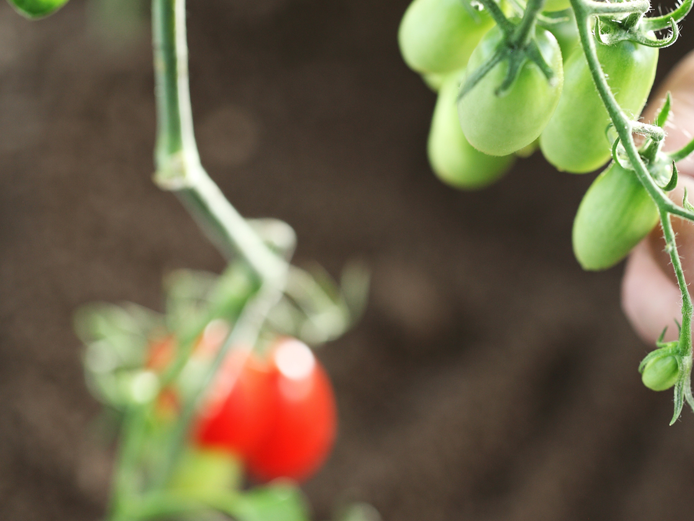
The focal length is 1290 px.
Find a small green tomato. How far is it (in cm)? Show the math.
Position in the image: (587, 108)
Edges: (553, 165), (635, 43)
Size in pixels = √((635 − 553)² + (165 − 43)²) = 147 px
True size ≈ 3.7 cm
Distance from the camera = focal length × true size ÷ size in pixels = 1290 × 3.7 ÷ 147 = 32.5 cm
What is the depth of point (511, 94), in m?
0.303
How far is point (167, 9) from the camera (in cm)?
37.9
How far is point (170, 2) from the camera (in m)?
0.378
